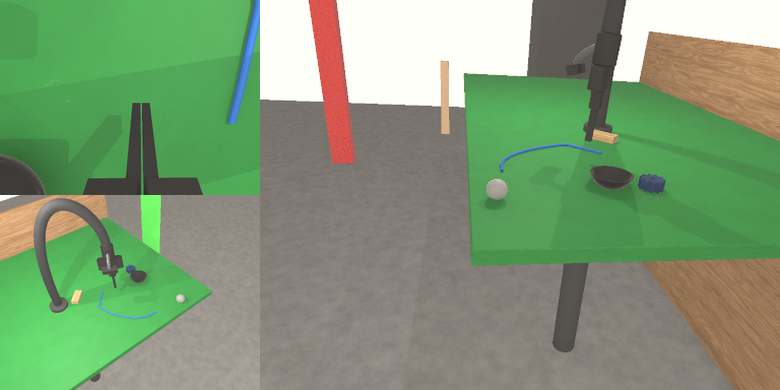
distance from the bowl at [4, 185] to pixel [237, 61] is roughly 9.2 inches
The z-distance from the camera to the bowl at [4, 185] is 9.2 inches.
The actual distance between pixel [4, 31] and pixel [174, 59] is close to 5.5 inches.
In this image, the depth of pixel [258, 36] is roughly 7.4 inches.
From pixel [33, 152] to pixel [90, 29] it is 4.8 inches.
